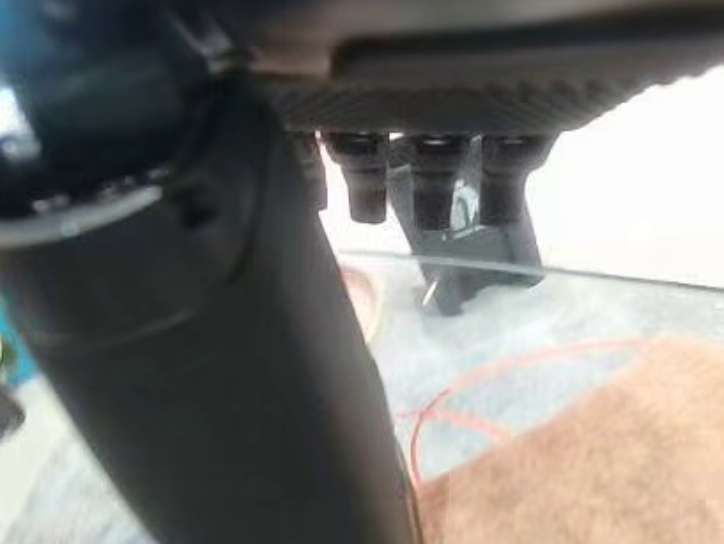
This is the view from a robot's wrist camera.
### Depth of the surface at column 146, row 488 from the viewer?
approximately 68 millimetres

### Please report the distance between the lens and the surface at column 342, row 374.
approximately 73 millimetres

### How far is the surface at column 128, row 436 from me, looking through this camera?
approximately 63 millimetres

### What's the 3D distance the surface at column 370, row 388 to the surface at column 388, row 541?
approximately 29 millimetres

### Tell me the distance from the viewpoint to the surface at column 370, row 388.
approximately 82 millimetres

